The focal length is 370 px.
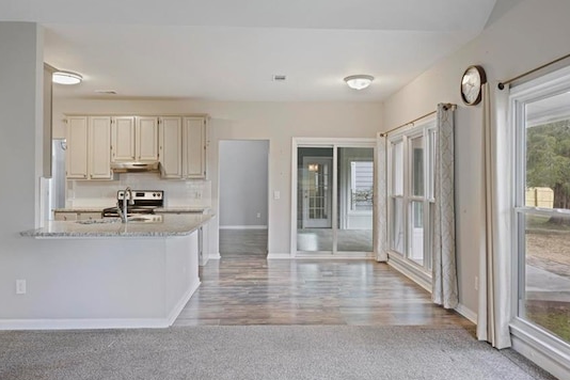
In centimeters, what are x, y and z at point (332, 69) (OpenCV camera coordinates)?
(58, -148, 455)

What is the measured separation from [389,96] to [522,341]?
408 centimetres

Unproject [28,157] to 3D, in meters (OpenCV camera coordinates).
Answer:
(-2.27, -0.29, 3.26)

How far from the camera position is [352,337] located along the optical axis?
320 cm

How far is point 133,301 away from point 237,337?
100 cm

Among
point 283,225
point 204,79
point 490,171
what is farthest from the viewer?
point 283,225

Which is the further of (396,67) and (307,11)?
(396,67)

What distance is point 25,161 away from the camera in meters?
3.26

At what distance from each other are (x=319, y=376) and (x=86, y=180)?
17.0 ft

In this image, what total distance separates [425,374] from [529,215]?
144 centimetres

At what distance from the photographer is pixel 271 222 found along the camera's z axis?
21.2 ft

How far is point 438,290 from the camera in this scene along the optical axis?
13.0 ft

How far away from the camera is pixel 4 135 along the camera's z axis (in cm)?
324

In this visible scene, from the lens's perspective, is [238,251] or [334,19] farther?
[238,251]

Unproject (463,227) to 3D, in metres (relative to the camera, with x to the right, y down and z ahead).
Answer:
(1.77, 0.37, 3.77)

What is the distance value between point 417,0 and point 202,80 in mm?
2950

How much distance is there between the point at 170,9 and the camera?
312cm

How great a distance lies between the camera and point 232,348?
2.98 meters

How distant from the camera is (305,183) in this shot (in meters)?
6.58

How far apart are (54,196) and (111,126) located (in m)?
1.90

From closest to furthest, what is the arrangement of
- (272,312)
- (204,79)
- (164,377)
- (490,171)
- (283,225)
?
1. (164,377)
2. (490,171)
3. (272,312)
4. (204,79)
5. (283,225)

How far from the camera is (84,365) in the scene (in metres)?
2.70

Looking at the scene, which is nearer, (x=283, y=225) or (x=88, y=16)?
(x=88, y=16)
